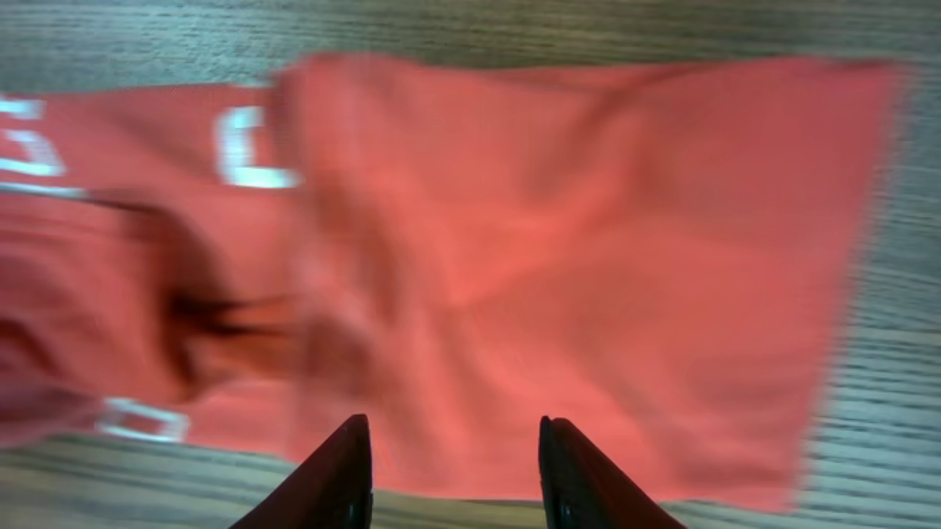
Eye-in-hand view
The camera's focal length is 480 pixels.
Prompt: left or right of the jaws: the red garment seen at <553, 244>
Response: Right, I think.

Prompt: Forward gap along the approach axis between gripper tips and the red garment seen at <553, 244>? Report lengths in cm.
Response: Approx. 9.6 centimetres.

